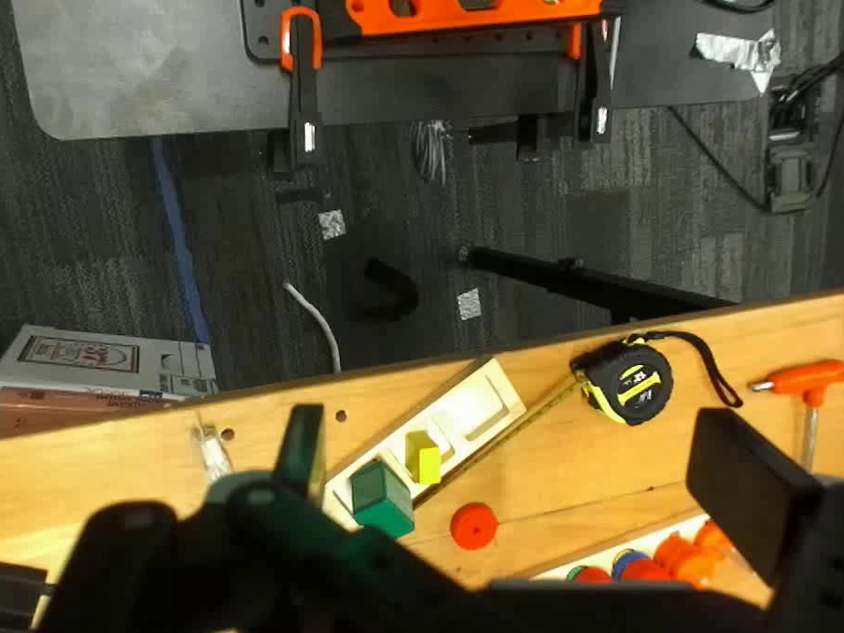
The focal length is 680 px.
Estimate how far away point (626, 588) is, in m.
0.096
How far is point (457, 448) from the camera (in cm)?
51.9
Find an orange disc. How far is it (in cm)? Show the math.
Position in the image: (472, 524)
Edges: (453, 537), (494, 514)
Apparent span = sqrt((494 - 453)**2 + (537 - 514)**2) = 47 px
Physical span ~ 3.7 cm
Distance from the camera = focal length * physical span / apparent span = 680 * 3.7 / 47 = 53.5 cm
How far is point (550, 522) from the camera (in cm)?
56.2
